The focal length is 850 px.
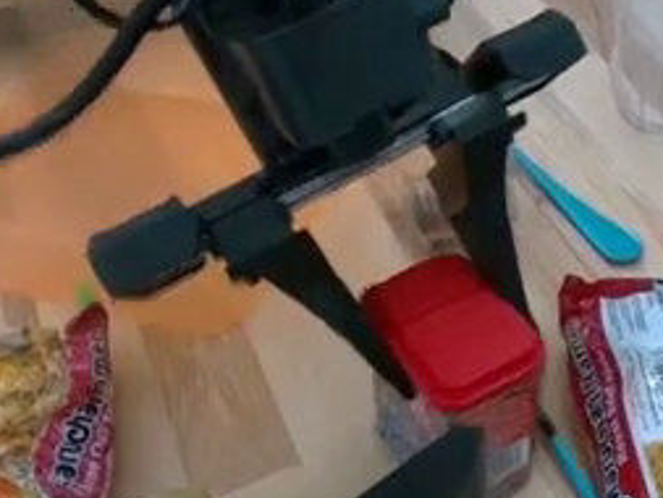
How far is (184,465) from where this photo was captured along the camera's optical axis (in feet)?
1.271

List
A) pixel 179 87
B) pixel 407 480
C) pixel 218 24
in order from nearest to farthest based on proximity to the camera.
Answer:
pixel 407 480 → pixel 218 24 → pixel 179 87

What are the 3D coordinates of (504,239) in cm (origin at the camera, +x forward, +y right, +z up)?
(31.0, 6.3, 0.4)

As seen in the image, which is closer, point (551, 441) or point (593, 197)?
point (551, 441)

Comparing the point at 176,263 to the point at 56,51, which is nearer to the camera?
the point at 176,263

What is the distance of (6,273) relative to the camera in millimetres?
456

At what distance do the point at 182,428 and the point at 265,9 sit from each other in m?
0.207

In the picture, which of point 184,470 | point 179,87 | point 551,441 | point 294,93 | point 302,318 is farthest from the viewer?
point 179,87

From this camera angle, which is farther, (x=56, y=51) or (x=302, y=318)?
(x=56, y=51)

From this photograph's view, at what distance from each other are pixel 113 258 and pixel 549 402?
0.627 ft

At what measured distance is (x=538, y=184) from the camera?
46.3cm

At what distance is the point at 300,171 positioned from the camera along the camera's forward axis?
0.982 ft

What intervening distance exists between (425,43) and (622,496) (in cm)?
17.5

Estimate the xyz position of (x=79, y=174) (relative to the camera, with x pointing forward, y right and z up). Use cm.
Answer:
(54.5, -14.0, 4.2)

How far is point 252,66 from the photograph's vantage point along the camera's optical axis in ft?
0.840

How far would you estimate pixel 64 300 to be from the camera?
458 millimetres

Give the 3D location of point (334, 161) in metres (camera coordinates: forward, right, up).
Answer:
(0.296, 0.002, 0.029)

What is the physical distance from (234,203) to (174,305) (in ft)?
0.465

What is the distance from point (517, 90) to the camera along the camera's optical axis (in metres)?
0.298

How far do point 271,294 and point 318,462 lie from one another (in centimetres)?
10.5

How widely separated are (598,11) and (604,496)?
0.338 m

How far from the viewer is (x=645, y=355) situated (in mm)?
323

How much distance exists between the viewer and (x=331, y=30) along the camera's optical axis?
247 millimetres
